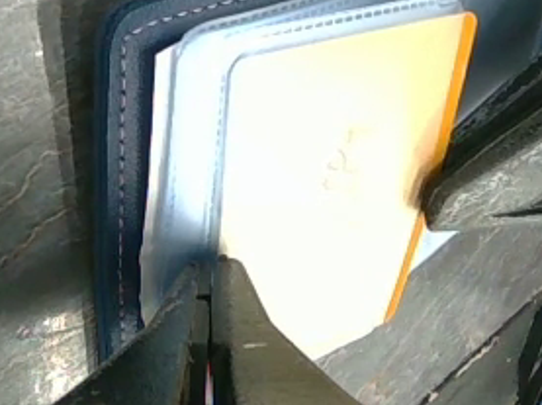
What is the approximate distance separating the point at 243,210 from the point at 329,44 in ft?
0.111

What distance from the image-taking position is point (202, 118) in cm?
12.4

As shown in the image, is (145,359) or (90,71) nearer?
(145,359)

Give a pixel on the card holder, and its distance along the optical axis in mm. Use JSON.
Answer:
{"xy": [114, 155], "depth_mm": 119}

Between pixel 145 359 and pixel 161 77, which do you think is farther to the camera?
pixel 161 77

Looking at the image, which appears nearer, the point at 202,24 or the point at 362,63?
the point at 202,24

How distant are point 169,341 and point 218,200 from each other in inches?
1.63

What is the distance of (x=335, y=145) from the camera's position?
14.9cm

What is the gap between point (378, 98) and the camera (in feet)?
0.493

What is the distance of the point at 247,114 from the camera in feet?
0.427

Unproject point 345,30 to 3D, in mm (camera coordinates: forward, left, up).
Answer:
(136, -13, 31)

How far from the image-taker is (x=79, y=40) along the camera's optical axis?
11.0 cm

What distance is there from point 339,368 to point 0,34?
0.171 meters

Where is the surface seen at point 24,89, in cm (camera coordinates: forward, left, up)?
(10.6, 3.5, 1.6)

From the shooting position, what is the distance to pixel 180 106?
0.393 feet

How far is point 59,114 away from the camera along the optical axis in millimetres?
113

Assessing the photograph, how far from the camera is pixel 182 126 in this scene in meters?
0.122

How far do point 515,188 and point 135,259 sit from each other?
3.40 inches
